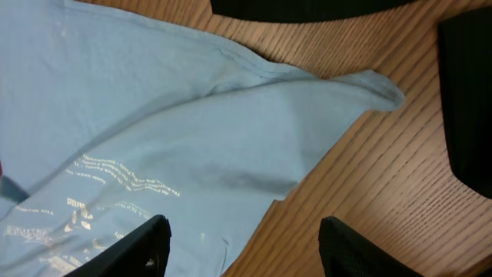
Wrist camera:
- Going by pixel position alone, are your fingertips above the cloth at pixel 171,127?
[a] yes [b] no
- b
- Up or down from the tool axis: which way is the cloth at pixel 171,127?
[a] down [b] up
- a
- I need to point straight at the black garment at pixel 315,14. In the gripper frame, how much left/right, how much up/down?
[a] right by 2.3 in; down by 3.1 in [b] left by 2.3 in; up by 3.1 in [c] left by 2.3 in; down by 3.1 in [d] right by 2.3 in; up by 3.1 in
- d
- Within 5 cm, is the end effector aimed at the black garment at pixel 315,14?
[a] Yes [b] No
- b
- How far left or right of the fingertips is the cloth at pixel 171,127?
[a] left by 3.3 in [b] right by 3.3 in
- a
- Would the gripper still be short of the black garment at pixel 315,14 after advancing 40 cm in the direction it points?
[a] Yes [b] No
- b
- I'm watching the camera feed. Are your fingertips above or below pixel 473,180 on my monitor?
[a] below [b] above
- a
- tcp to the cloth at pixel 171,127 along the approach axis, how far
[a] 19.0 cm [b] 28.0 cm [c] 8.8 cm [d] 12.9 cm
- a
